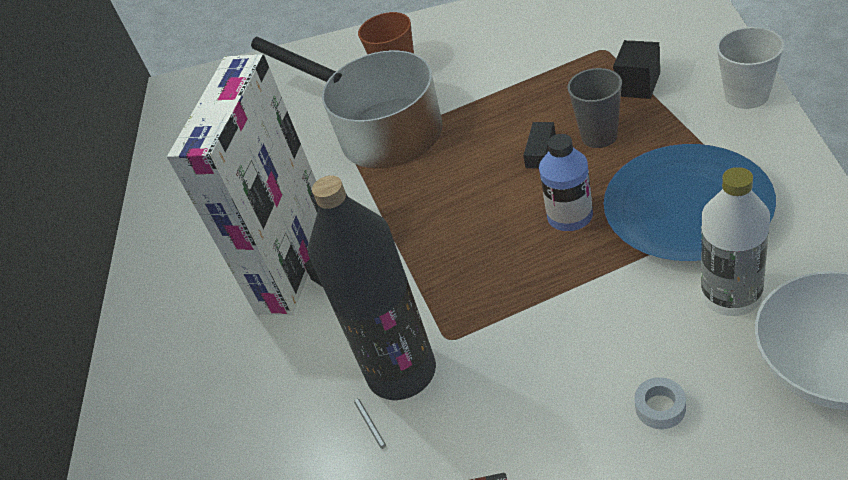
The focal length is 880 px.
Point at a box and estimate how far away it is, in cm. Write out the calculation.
Location: (250, 182)
Opposite edges: (207, 86), (296, 302)
Apparent span = √((296 - 207)² + (302 - 86)²) = 234 px
Actual span ≈ 30.7 cm
Depth = focal length × actual span / apparent span = 880 × 30.7 / 234 = 115.5 cm
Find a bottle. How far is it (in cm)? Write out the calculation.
Location: (734, 246)
Opposite edges: (701, 240), (767, 242)
Apparent span = √((767 - 701)² + (242 - 240)²) = 66 px
Actual span ≈ 6.8 cm
Depth = focal length × actual span / apparent span = 880 × 6.8 / 66 = 90.7 cm
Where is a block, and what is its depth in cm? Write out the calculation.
Location: (638, 68)
Opposite edges: (634, 97), (638, 41)
Apparent span = √((638 - 634)² + (97 - 41)²) = 56 px
Actual span ≈ 8.3 cm
Depth = focal length × actual span / apparent span = 880 × 8.3 / 56 = 130.4 cm
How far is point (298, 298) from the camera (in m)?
1.191
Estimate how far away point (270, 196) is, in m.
1.110
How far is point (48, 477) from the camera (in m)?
1.033
